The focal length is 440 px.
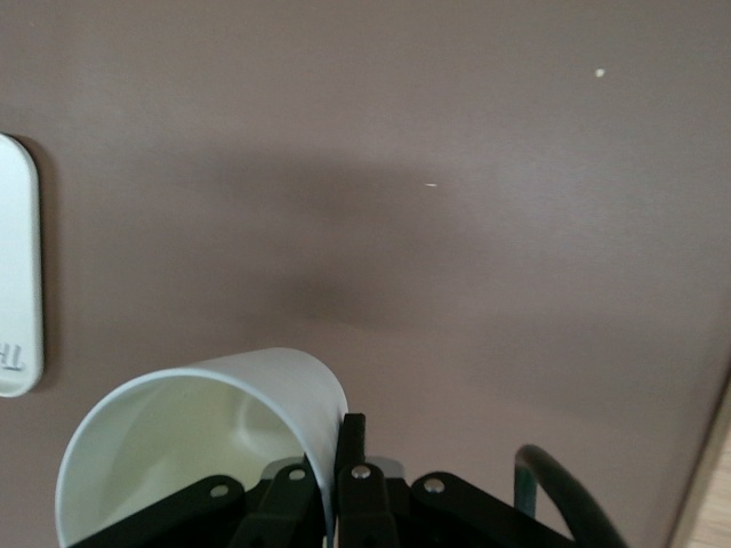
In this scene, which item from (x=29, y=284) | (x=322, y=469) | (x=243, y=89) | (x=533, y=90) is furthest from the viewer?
(x=29, y=284)

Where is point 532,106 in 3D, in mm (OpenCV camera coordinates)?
(108, -112, 290)

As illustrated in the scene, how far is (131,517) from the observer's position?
0.099m

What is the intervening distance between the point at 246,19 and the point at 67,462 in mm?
292

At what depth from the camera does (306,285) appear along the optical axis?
33.3cm

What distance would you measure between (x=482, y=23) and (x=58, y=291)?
0.384 m

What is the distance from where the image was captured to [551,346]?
316mm

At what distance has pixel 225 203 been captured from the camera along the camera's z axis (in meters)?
0.330

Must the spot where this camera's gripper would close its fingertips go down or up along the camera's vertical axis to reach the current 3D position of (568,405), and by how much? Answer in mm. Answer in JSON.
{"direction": "down", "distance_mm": 36}

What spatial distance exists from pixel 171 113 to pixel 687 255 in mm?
374

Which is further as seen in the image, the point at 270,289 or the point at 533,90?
the point at 270,289

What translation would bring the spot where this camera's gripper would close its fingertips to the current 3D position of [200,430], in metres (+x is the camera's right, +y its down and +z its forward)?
(-0.059, 0.005, 0.020)

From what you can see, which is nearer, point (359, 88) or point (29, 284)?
point (359, 88)

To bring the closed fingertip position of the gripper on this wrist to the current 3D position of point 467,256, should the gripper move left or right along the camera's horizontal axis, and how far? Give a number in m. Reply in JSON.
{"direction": "right", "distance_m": 0.081}

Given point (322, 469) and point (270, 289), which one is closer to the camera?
point (322, 469)

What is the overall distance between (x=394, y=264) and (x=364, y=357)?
0.076 meters

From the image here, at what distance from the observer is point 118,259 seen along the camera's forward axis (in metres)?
0.351

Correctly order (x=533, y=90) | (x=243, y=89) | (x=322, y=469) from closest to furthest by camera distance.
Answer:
(x=322, y=469)
(x=533, y=90)
(x=243, y=89)

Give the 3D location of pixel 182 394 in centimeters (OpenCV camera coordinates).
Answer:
(-7.4, 4.7, 17.6)

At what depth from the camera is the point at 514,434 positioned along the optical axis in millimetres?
332

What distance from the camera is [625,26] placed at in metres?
0.274

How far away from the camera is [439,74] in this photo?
0.964 ft

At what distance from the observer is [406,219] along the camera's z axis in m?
0.314

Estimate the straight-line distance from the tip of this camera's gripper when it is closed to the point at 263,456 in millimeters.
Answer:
59

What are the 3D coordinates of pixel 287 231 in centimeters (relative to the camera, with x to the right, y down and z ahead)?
(-6.0, -3.3, 32.8)

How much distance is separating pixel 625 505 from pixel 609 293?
0.541 ft

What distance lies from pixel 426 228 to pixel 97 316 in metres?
0.278
